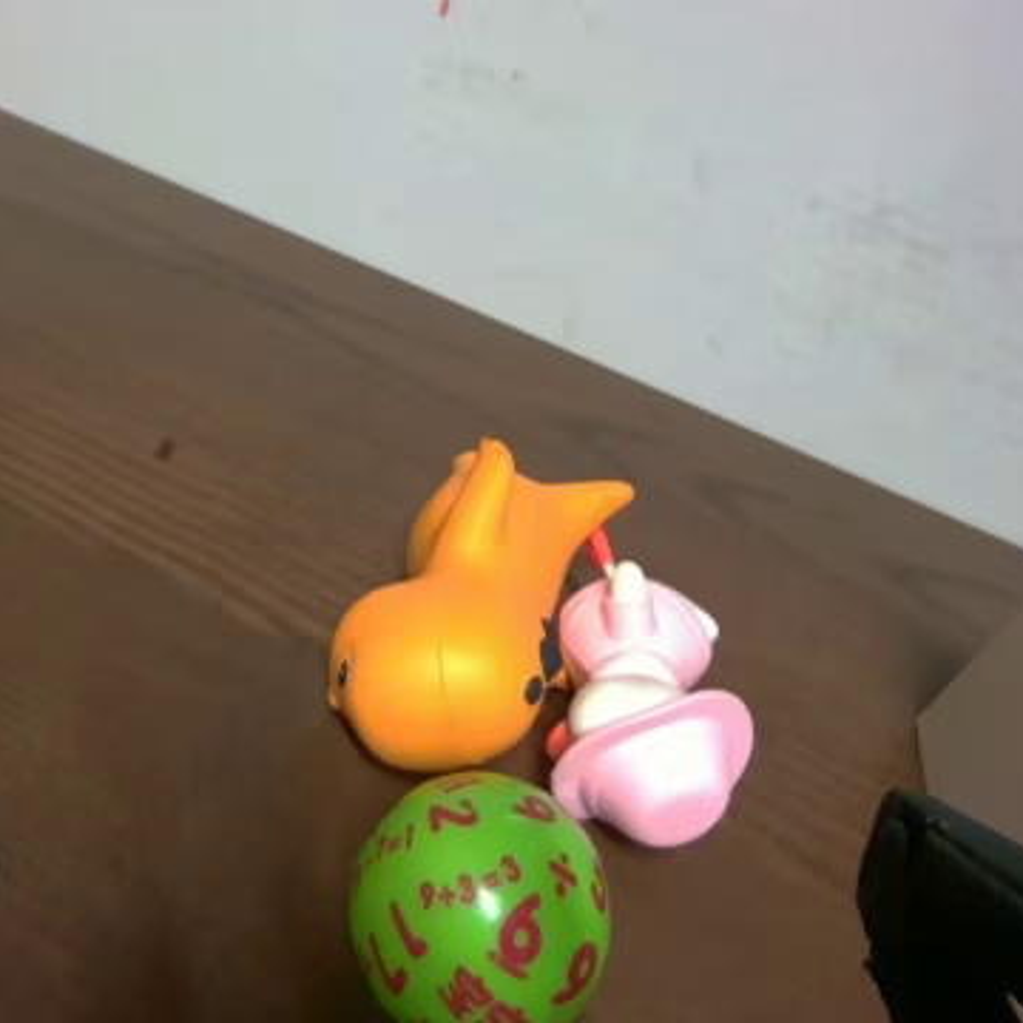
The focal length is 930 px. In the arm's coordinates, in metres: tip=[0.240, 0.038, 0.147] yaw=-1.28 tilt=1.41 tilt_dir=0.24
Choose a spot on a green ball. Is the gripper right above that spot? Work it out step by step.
Green ball: at (481, 922)
Spot straight below the gripper: below the image
Error right in the image ≈ 0.050 m
Error up in the image ≈ 0.059 m
Image right, in the arm's axes = (cos(yaw), sin(yaw)) = (cos(-1.28), sin(-1.28)) = (0.287, -0.958)
Image up, in the arm's axes = (-sin(yaw), cos(yaw)) = (0.958, 0.287)
Move = error right · image right + error up · image up = 0.050 · (0.287, -0.958) + 0.059 · (0.958, 0.287) = (0.071, -0.031) m
Goal = tip + move = (0.240, 0.038) + (0.071, -0.031) = (0.311, 0.007) m
Distance to move = √(0.071² + (-0.031)²) = 0.077 m
Lined up (within 0.02 m)? 0.077 ≥ 0.02, so no
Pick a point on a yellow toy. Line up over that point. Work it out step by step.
Yellow toy: at (439, 680)
Spot straight below the gripper: below the image
Error right in the image ≈ 0.043 m
Error up in the image ≈ 0.136 m
Image right, in the arm's axes = (cos(yaw), sin(yaw)) = (cos(-1.28), sin(-1.28)) = (0.287, -0.958)
Image up, in the arm's axes = (-sin(yaw), cos(yaw)) = (0.958, 0.287)
Move = error right · image right + error up · image up = 0.043 · (0.287, -0.958) + 0.136 · (0.958, 0.287) = (0.143, -0.002) m
Goal = tip + move = (0.240, 0.038) + (0.143, -0.002) = (0.383, 0.036) m
Distance to move = √(0.143² + (-0.002)²) = 0.143 m
Lined up before the move (within 0.02 m)? 0.143 ≥ 0.02, so no
